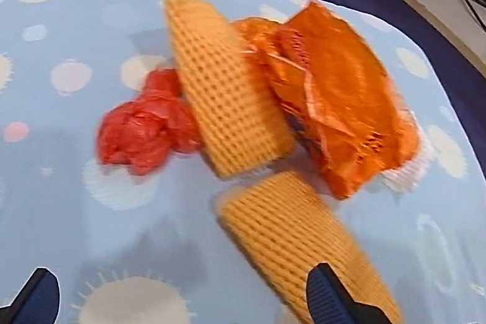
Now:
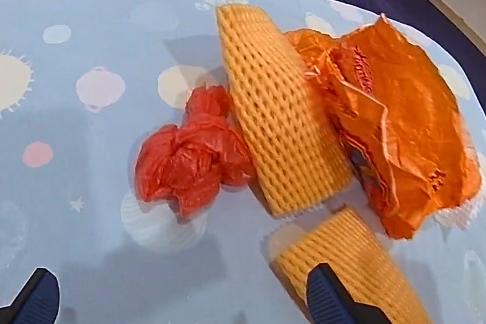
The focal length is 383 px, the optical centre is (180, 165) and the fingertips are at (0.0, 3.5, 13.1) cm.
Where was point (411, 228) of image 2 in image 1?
[349, 185]
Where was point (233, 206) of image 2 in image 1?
[184, 169]
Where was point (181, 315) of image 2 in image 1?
[136, 262]
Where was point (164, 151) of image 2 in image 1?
[119, 120]
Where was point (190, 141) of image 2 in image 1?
[139, 110]
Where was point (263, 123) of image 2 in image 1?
[206, 95]
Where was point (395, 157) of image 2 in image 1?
[320, 115]
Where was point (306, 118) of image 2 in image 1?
[246, 90]
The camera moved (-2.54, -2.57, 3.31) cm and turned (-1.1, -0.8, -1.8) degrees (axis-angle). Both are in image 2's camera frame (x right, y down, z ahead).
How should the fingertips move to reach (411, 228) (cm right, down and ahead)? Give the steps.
Match in image 1: (349, 185)
Lens distortion: too large to triangulate
Depth ≈ 19.0 cm
Right of the camera ≈ 13.4 cm
Down from the camera ≈ 3.7 cm
From the fingertips = (right, down, depth) - fingertips = (13.4, 3.7, 19.0) - (0.0, 3.5, 13.1) = (13.4, 0.2, 5.9) cm
Between the fingers? no
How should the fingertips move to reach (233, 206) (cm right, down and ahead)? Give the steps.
Match in image 1: (184, 169)
Lens distortion: small
Without the rotation = (184, 169) rotated by (1.1, 0.8, 1.8) degrees = (189, 162)
Shift in x = 189 - 233 = -44 px
Pixels from centre = 189 - 180 = 9 px
Depth = (focal length × move right - pixels from centre × move ahead) / shift = (383 × (-2.54) - 9 × 3.31) / (-44) = (-972.82 - 29.79) / (-44) = -1002.61 / (-44) = 22.8 cm
Right of the camera = (x - centre x) × depth / focal length = (233 - 180) × 22.8 / 383 = 3.2 cm
Down from the camera = (y - centre y) × depth / focal length = (206 - 165) × 22.8 / 383 = 2.4 cm
From the fingertips = (right, down, depth) - fingertips = (3.2, 2.4, 22.8) - (0.0, 3.5, 13.1) = (3.2, -1.1, 9.7) cm
Between the fingers? no
